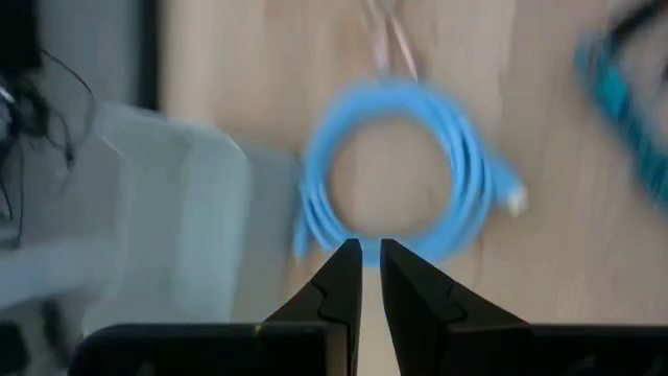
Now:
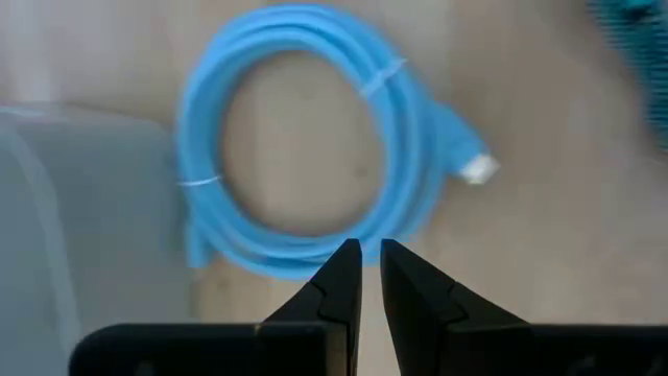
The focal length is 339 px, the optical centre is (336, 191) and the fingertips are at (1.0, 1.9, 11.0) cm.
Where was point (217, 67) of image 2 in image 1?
[340, 122]
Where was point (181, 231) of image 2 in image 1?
[291, 226]
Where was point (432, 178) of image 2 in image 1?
[484, 201]
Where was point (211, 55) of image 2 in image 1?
[336, 111]
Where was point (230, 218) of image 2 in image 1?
[328, 219]
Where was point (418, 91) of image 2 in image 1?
[480, 142]
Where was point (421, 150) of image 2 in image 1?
[478, 181]
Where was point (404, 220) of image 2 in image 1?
[463, 229]
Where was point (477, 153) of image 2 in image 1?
[517, 187]
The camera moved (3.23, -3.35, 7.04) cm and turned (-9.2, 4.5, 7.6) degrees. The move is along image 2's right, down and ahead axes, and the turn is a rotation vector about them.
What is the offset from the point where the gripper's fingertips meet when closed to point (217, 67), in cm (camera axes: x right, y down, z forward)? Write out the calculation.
Same point in image 1: (340, 122)
Lens distortion: small
With the camera's turn undone = (340, 122) rotated by (9.2, -4.5, -7.6) degrees = (300, 65)
Shift in x = 300 - 217 = 83 px
Pixels from centre = 300 - 336 = -36 px
Depth = (focal length * move right - pixels from centre * move ahead) / shift = (339 * 3.23 - (-36) * 7.04) / 83 = (1094.97 - (-253.44)) / 83 = 1348.41 / 83 = 16.2 cm
Right of the camera = (x - centre x) * depth / focal length = (217 - 336) * 16.2 / 339 = -5.7 cm
Down from the camera = (y - centre y) * depth / focal length = (67 - 191) * 16.2 / 339 = -5.9 cm
Offset = (right, down, depth) - fingertips = (-5.7, -5.9, 16.2) - (1.0, 1.9, 11.0) = (-6.7, -7.8, 5.2) cm
Is that point where the fingertips would close? no
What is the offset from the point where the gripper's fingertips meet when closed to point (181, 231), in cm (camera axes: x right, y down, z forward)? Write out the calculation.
Same point in image 1: (291, 226)
Lens distortion: small
With the camera's turn undone = (291, 226) rotated by (9.2, -4.5, -7.6) degrees = (265, 179)
Shift in x = 265 - 181 = 84 px
Pixels from centre = 265 - 336 = -71 px
Depth = (focal length * move right - pixels from centre * move ahead) / shift = (339 * 3.23 - (-71) * 7.04) / 84 = (1094.97 - (-499.84)) / 84 = 1594.81 / 84 = 19.0 cm
Right of the camera = (x - centre x) * depth / focal length = (181 - 336) * 19.0 / 339 = -8.7 cm
Down from the camera = (y - centre y) * depth / focal length = (231 - 191) * 19.0 / 339 = 2.2 cm
Offset = (right, down, depth) - fingertips = (-8.7, 2.2, 19.0) - (1.0, 1.9, 11.0) = (-9.7, 0.3, 8.0) cm
Is that point where the fingertips would close? no
